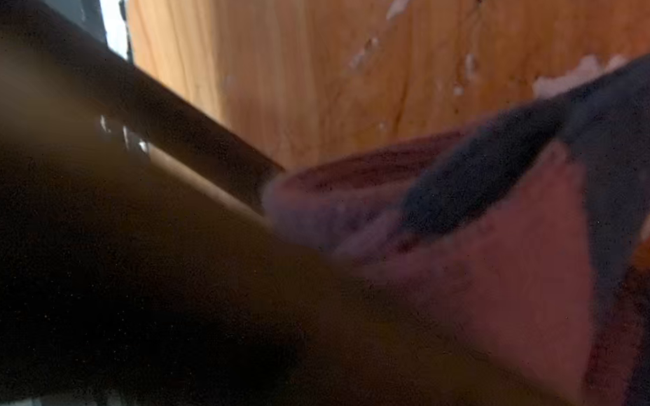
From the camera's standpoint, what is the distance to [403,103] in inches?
3.93

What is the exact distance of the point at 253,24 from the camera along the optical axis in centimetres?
12.2

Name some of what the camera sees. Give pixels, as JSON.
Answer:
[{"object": "sock", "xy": [508, 265]}]

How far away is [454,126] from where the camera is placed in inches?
3.65

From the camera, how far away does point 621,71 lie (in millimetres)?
68

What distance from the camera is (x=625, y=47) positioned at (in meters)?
0.07

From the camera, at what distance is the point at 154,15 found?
0.14 meters

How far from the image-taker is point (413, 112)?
0.323 ft

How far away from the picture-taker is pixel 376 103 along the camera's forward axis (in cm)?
10.4

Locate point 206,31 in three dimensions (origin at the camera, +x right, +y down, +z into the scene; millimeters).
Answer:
(-27, -40, 133)

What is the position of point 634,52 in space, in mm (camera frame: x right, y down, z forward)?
(51, -23, 69)
